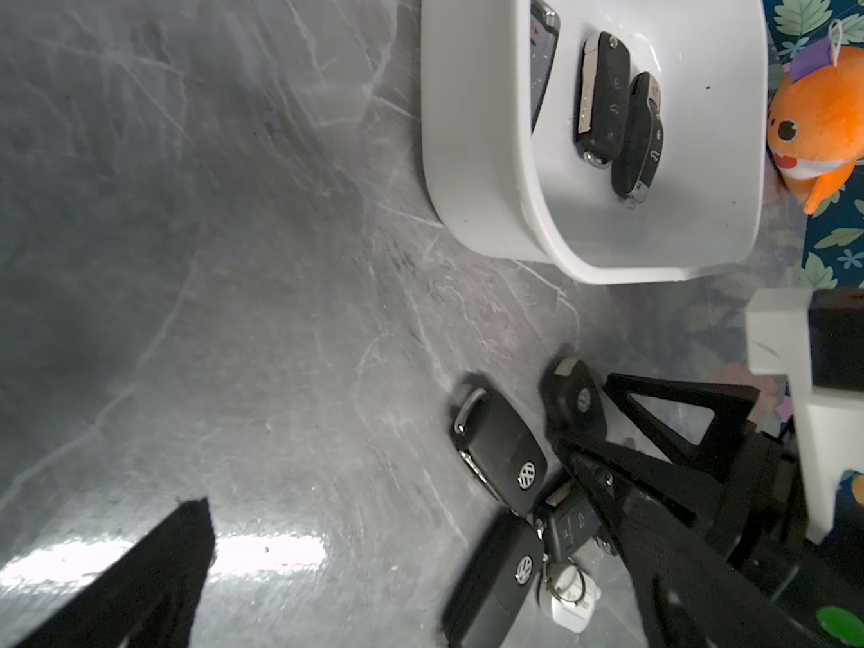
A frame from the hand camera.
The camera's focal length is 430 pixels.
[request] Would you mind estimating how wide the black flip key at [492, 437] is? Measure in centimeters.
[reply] About 3.4 cm, judging by the image.
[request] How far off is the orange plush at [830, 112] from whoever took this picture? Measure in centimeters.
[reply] Looks like 41.7 cm.
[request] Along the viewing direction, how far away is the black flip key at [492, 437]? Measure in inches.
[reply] About 7.8 in.
